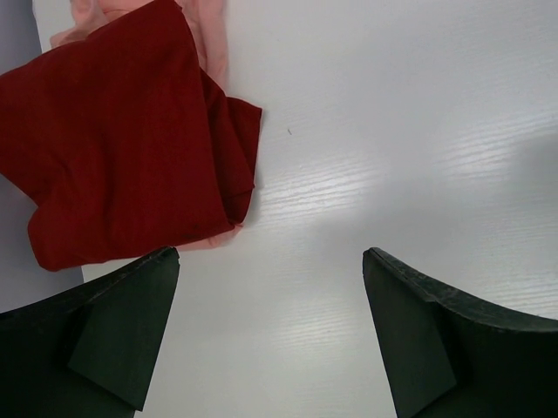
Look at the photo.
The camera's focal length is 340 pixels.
Q1. Is point column 152, row 306 nearer the camera than point column 384, row 103, or is it the reverse?
[A] point column 384, row 103
[B] point column 152, row 306
A1. [B]

Q2. Let me know whether point column 539, row 272 is farther from the camera than 4.6 inches.
[A] No
[B] Yes
A2. [B]

Q3. What's the camera's distance to point column 328, row 377?
[A] 13.3 inches
[B] 22.0 inches
A3. [A]

